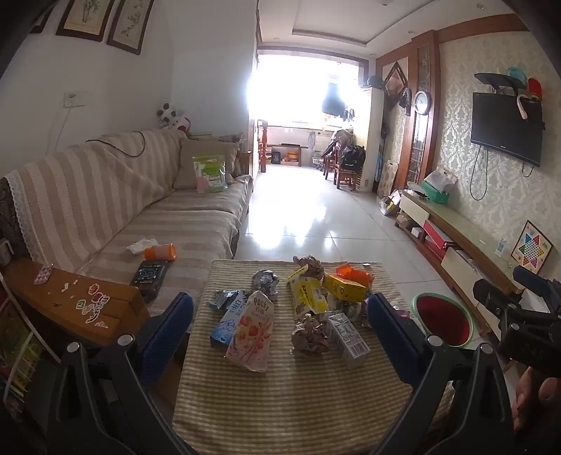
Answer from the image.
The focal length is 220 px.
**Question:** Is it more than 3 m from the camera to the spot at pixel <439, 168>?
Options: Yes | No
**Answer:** No

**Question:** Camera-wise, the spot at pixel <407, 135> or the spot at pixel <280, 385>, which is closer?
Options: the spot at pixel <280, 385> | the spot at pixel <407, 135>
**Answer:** the spot at pixel <280, 385>

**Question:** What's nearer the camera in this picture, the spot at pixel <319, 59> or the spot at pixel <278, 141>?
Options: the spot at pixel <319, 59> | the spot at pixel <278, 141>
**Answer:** the spot at pixel <319, 59>

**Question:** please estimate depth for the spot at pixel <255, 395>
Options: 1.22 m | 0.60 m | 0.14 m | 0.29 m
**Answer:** 0.29 m

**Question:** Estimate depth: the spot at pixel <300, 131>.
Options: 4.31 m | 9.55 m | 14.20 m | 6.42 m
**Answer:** 4.31 m

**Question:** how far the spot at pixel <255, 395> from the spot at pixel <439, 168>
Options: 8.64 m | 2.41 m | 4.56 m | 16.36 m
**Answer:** 2.41 m

